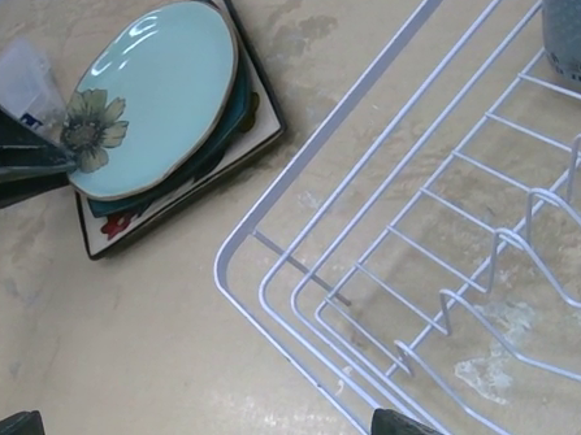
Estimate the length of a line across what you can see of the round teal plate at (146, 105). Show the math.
Physical span ≈ 19.4 cm
Edge pixels: (71, 178), (227, 22)
Apparent span = √((227 − 71)² + (178 − 22)²) = 221 px
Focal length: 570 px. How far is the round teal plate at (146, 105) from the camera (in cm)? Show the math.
Depth = focal length × physical span / apparent span = 570 × 19.4 / 221 = 50.0 cm
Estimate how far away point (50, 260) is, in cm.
57.2
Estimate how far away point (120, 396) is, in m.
0.460
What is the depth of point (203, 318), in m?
0.439
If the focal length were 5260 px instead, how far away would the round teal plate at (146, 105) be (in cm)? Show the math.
Depth = focal length × physical span / apparent span = 5260 × 19.4 / 221 = 461.7 cm
